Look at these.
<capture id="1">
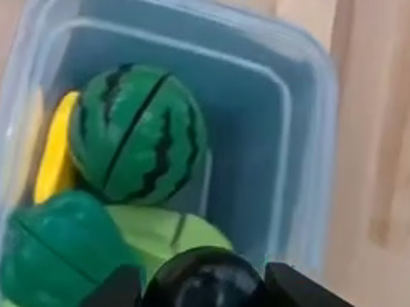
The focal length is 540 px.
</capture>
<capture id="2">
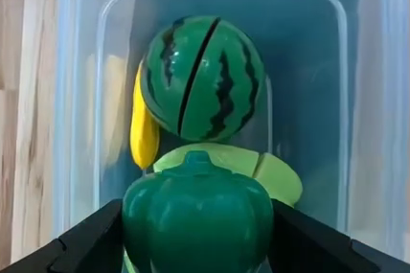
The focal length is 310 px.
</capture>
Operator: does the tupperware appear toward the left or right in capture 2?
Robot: Right.
